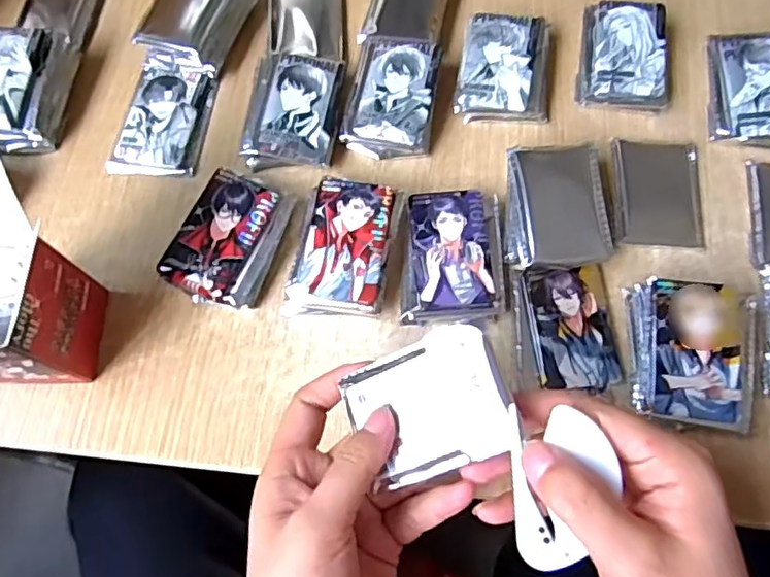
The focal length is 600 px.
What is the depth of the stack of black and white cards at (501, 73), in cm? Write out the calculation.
Edge pixels: (501, 14), (501, 120)
Real size ≈ 8.4 cm
Size in the image = 120 - 14 = 106 px
Depth = focal length * real size / size in the image = 600 * 8.4 / 106 = 47.5 cm
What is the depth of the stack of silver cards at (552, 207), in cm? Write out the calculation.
Edge pixels: (560, 146), (560, 267)
Real size ≈ 8.6 cm
Size in the image = 267 - 146 = 121 px
Depth = focal length * real size / size in the image = 600 * 8.6 / 121 = 42.6 cm
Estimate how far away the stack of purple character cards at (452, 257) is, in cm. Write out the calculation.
Edge pixels: (452, 190), (452, 320)
Real size ≈ 9.2 cm
Size in the image = 320 - 190 = 130 px
Depth = focal length * real size / size in the image = 600 * 9.2 / 130 = 42.5 cm
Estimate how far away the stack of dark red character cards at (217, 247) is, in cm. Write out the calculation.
Edge pixels: (254, 179), (197, 300)
Real size ≈ 9.4 cm
Size in the image = sqrt((254 - 197)^2 + (300 - 179)^2) = 134 px
Depth = focal length * real size / size in the image = 600 * 9.4 / 134 = 42.1 cm
